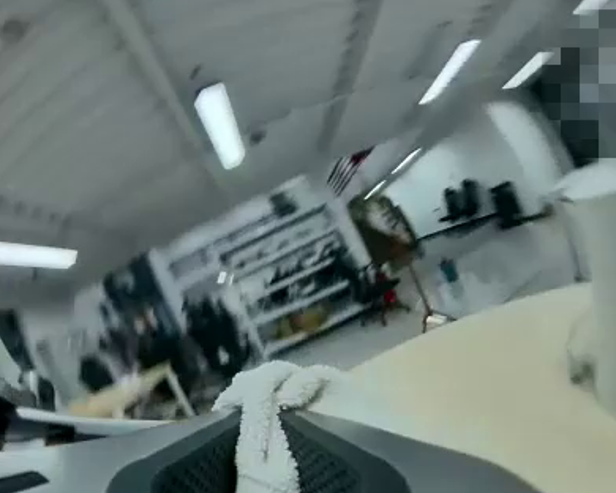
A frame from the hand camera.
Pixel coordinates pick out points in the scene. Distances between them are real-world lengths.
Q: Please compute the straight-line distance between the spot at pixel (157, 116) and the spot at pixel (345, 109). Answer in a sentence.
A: Between the spot at pixel (157, 116) and the spot at pixel (345, 109), the distance is 7.3 ft.
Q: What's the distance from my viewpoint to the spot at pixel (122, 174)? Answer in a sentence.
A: In this image, the depth of the spot at pixel (122, 174) is roughly 6.7 ft.
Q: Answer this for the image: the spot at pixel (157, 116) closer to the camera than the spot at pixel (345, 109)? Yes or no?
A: Yes
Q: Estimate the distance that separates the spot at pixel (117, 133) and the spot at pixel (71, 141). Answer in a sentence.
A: From the spot at pixel (117, 133) to the spot at pixel (71, 141) it is 1.3 ft.
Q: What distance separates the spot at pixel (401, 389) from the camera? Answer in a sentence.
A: Along the camera's viewing axis, the spot at pixel (401, 389) is 1.3 ft out.
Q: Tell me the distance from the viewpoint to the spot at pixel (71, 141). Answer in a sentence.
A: The estimated depth of the spot at pixel (71, 141) from the camera is 4.4 ft.
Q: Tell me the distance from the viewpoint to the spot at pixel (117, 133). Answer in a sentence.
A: The spot at pixel (117, 133) is at a depth of 5.4 ft.
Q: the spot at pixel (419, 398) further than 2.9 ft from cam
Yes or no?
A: No
